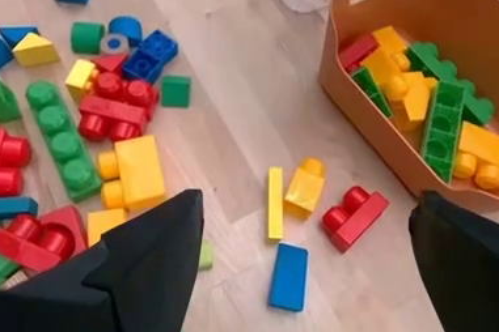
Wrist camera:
Question: If the frame were rotated by one half-turn, where would the small green block at x=72, y=160 sit relative to the blue block at x=287, y=294, right or left?
Answer: right

Question: Which has less clearance from the photo's bottom edge, the small green block at x=72, y=160 or the blue block at x=287, y=294?
Answer: the blue block

Question: Would a block dropped immediately to the image-right of the blue block at x=287, y=294 crowd the space between the blue block at x=287, y=294 and the small green block at x=72, y=160?
Answer: no

Question: In a NumPy image array indexed as img[row, col] with row 0 at the top, is the row index of the small green block at x=72, y=160 larger than that of the blue block at x=287, y=294?
Answer: no

